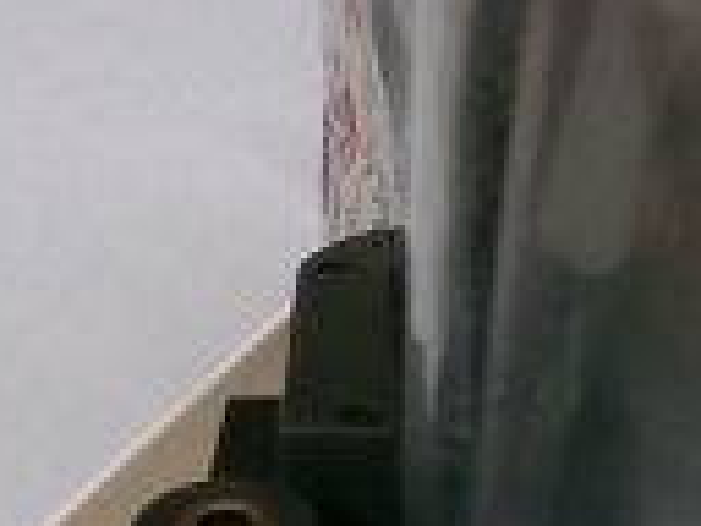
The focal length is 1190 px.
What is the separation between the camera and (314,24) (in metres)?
0.39

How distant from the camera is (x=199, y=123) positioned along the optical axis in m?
0.37

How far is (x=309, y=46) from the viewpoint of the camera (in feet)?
1.25

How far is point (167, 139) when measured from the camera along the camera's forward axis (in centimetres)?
37.0

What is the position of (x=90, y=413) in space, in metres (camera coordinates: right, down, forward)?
(-0.068, 0.040, 0.318)

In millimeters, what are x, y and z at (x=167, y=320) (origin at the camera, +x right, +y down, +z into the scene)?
(-50, 16, 332)

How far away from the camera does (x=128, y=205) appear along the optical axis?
0.36m

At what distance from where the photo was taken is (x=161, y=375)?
1.059 feet

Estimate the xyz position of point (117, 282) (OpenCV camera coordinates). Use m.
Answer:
(-0.066, 0.005, 0.341)

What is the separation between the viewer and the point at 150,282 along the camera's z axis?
1.116 feet

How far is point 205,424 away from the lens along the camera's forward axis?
0.26 m

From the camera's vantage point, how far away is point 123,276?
342mm
